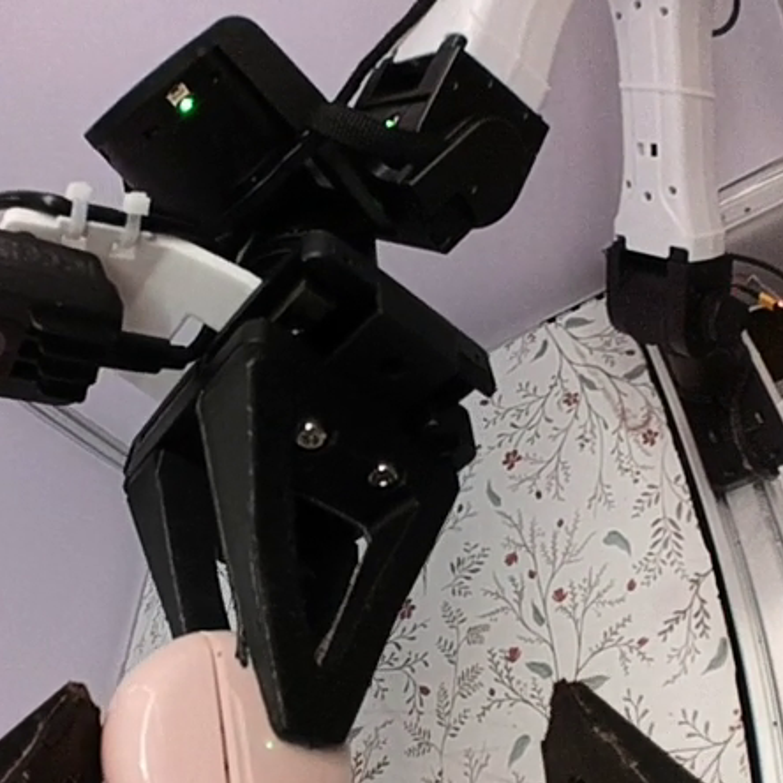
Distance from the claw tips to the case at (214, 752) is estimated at 0.020 m.
